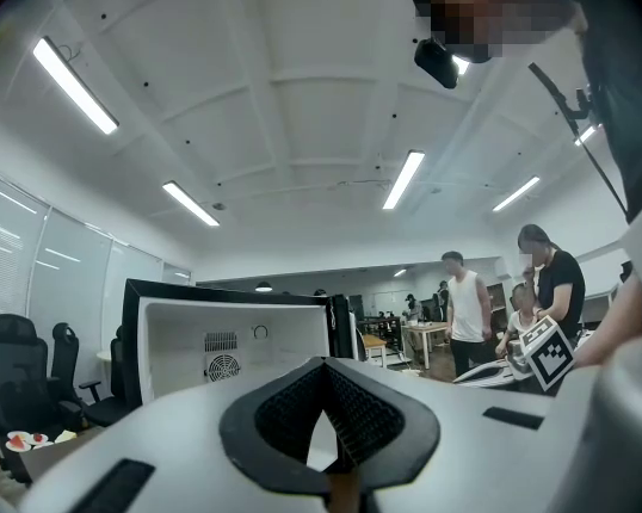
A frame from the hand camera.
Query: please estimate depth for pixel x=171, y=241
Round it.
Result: About 323 centimetres.
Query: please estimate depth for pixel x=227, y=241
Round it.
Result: About 399 centimetres.
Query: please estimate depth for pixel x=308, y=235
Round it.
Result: About 393 centimetres.
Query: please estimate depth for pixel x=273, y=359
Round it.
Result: About 50 centimetres.
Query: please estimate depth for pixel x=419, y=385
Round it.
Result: About 6 centimetres.
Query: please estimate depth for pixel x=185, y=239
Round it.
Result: About 368 centimetres.
